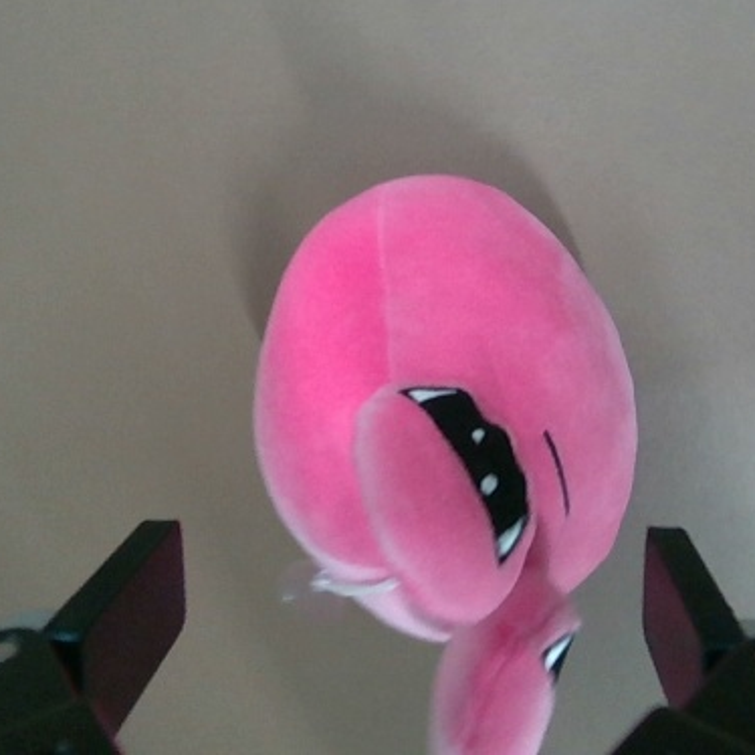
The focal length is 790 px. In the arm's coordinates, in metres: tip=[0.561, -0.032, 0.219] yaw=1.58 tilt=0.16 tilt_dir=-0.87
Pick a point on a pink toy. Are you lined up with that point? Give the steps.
Pink toy: pixel (447, 426)
Where the gripper would land: (433, 520)
Error right in the image: about 0.001 m
Error up in the image: about 0.018 m
Image right, in the arm's axes = (cos(yaw), sin(yaw)) = (cos(1.58), sin(1.58)) = (-0.009, 1.000)
Image up, in the arm's axes = (-sin(yaw), cos(yaw)) = (-1.000, -0.009)
Move = error right * image right + error up * image up = 0.001 * (-0.009, 1.000) + 0.018 * (-1.000, -0.009) = (-0.018, 0.001) m
New position = tip + move = (0.561, -0.032) + (-0.018, 0.001) = (0.543, -0.031) m
Distance to move = sqrt((-0.018)^2 + 0.001^2) = 0.018 m
Lined up (within 0.02 m)? 0.018 < 0.02, so yes
